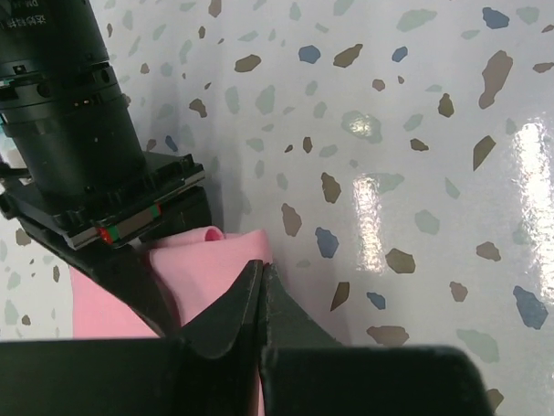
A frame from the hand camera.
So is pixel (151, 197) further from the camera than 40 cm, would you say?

no

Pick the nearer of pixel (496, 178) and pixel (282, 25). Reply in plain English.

It's pixel (496, 178).

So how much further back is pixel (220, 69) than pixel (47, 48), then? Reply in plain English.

Close to 10.7 cm.

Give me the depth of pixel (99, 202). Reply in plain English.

17.0 cm, roughly.

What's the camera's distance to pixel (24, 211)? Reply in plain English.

18.7 cm from the camera.

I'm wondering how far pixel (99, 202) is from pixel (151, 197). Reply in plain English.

Around 2.4 cm, point to point.

